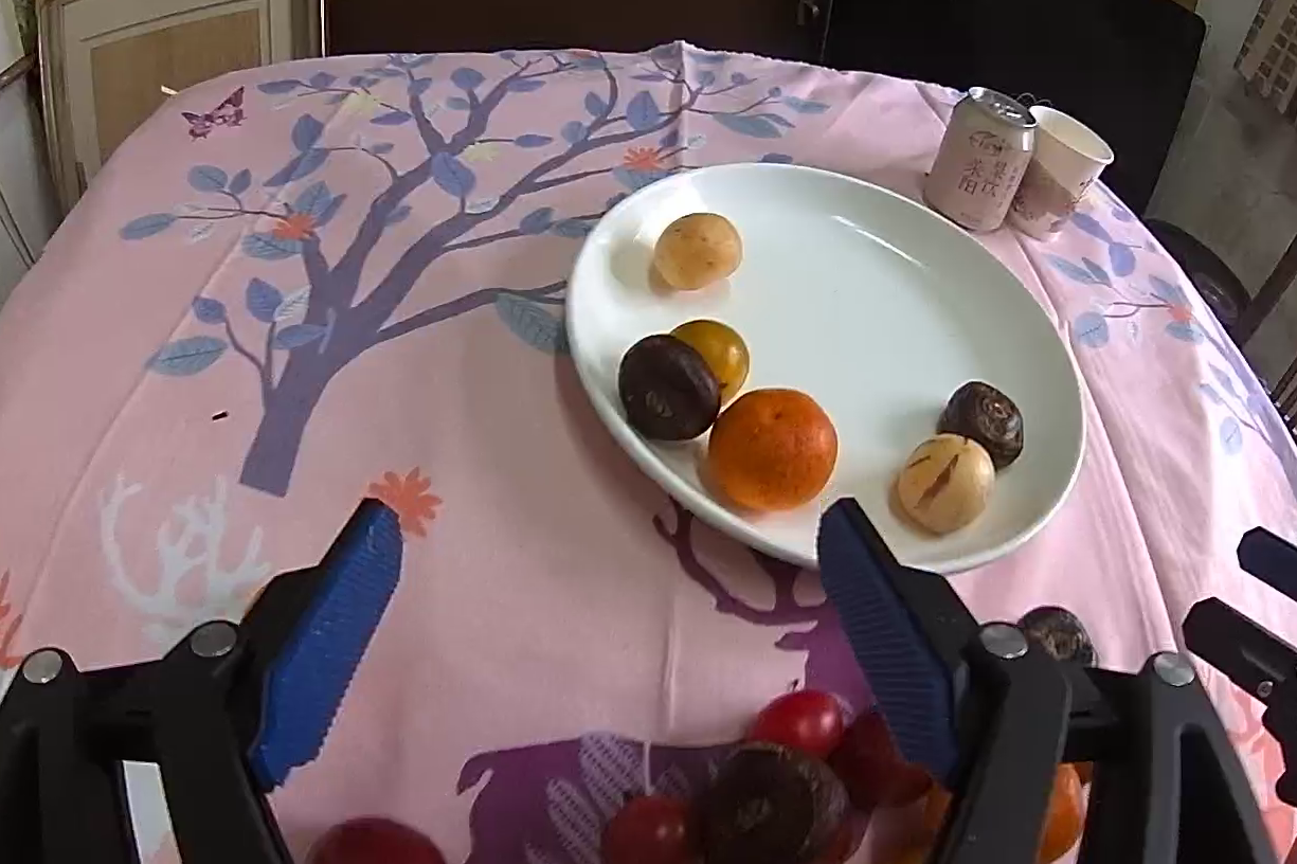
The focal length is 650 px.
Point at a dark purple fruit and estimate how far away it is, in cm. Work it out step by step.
Location: (667, 387)
Edge pixels: (669, 335), (669, 441)
Size in pixels = 441 - 335 = 106 px
Real size ≈ 4.0 cm
Distance from the camera = focal length * real size / size in pixels = 650 * 4.0 / 106 = 24.5 cm
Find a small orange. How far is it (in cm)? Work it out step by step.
Location: (773, 449)
Edge pixels: (772, 389), (772, 509)
Size in pixels = 509 - 389 = 120 px
Real size ≈ 4.3 cm
Distance from the camera = focal length * real size / size in pixels = 650 * 4.3 / 120 = 23.3 cm
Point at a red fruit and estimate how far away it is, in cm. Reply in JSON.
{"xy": [808, 721], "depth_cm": 16.9}
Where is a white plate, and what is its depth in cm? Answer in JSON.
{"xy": [861, 301], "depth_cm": 33.7}
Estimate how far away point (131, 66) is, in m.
0.883
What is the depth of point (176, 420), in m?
0.250
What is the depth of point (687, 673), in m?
0.202
